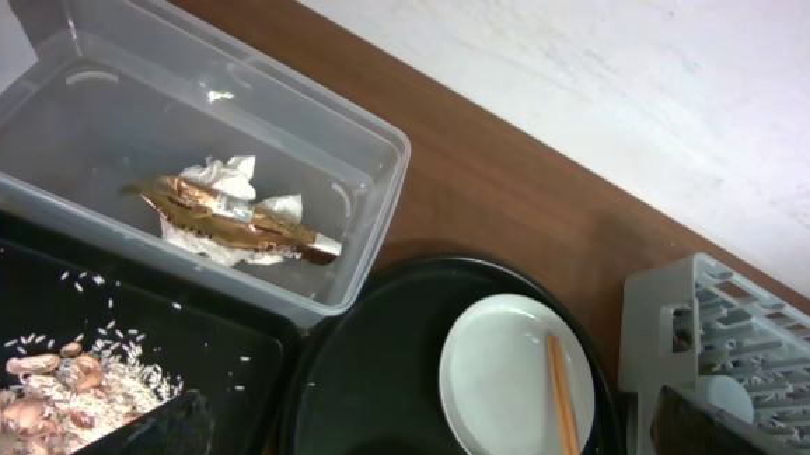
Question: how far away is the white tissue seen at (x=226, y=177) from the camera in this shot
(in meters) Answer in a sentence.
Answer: Seen from the camera, the white tissue seen at (x=226, y=177) lies at a depth of 0.382 m.

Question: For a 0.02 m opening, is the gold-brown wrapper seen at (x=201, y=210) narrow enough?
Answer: no

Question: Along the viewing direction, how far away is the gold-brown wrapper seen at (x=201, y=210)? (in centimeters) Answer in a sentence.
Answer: In this image, the depth of the gold-brown wrapper seen at (x=201, y=210) is roughly 36.4 cm.

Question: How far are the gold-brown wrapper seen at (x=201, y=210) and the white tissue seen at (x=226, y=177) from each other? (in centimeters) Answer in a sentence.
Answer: The distance separating the gold-brown wrapper seen at (x=201, y=210) and the white tissue seen at (x=226, y=177) is roughly 3.7 cm.

